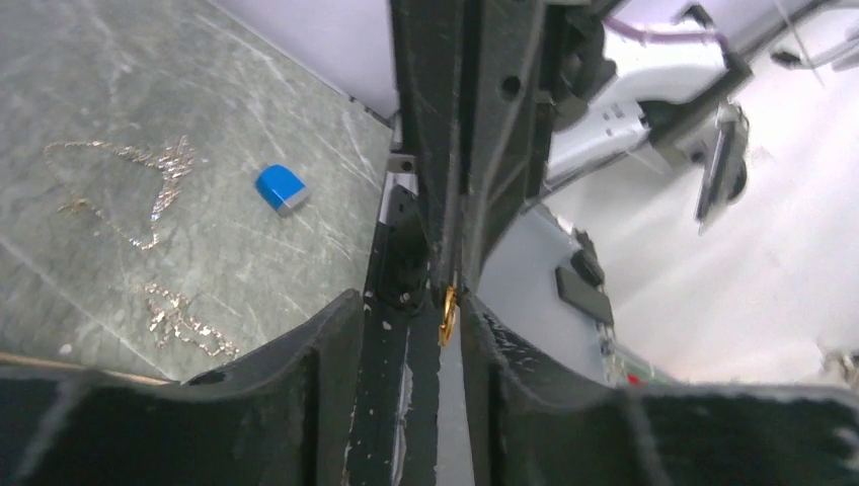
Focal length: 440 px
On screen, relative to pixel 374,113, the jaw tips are lower.
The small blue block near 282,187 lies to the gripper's left.
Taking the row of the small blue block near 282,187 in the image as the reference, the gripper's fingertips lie below it.
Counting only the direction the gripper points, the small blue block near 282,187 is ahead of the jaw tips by 10.6 inches.
